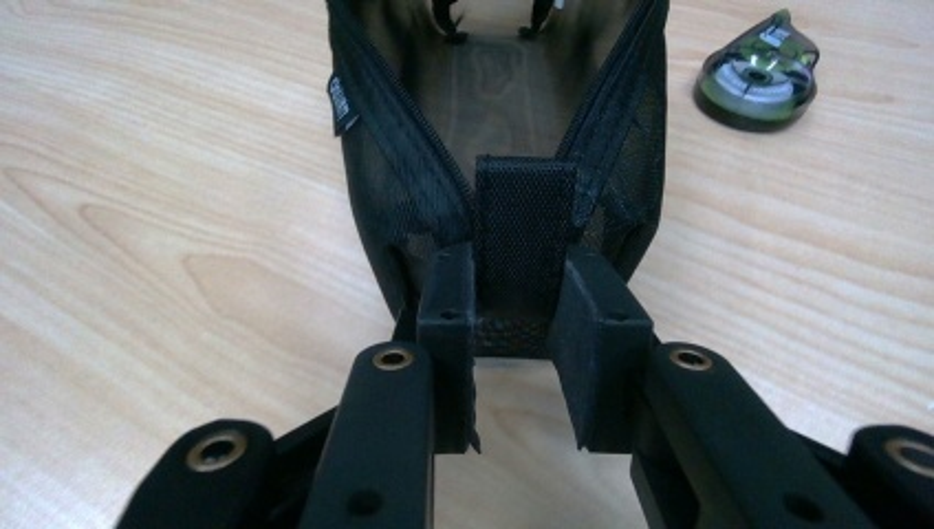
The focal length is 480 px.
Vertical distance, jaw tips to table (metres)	0.047
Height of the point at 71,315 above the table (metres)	0.000
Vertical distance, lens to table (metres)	0.142
